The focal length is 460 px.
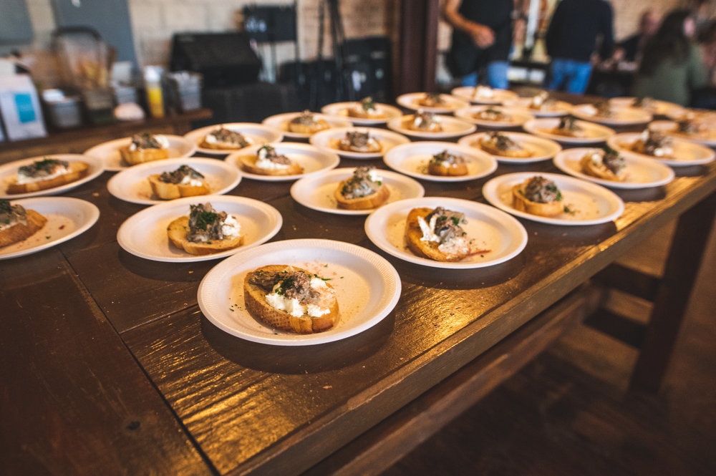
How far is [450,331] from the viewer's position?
107 cm

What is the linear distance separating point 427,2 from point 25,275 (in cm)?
437

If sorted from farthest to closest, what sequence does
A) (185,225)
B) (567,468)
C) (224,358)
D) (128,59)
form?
(128,59), (567,468), (185,225), (224,358)

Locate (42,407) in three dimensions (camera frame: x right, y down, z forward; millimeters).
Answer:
(-588, 317, 849)

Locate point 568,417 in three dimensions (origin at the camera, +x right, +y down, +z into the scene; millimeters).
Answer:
(1171, 1002, 2537)

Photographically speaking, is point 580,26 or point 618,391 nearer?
point 618,391

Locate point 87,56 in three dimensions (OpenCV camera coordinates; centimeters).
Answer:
(-227, -153, 382)

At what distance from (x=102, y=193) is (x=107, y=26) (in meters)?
3.19

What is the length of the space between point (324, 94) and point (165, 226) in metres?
4.80

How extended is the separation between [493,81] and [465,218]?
3859mm

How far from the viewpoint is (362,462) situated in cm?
127

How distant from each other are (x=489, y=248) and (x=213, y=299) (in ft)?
2.76

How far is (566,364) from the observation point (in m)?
2.93

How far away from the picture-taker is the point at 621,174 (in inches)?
80.8

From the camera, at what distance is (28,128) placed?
3.33m

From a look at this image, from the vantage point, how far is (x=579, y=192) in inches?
73.8

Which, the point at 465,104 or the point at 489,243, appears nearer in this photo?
the point at 489,243

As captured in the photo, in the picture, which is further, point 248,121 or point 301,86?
point 301,86

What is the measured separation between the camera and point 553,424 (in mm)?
2490

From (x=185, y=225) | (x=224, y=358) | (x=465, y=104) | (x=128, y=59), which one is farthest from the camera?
(x=128, y=59)

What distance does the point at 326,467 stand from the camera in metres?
1.23

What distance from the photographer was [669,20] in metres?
4.39

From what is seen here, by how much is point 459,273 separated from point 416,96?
2.53 meters
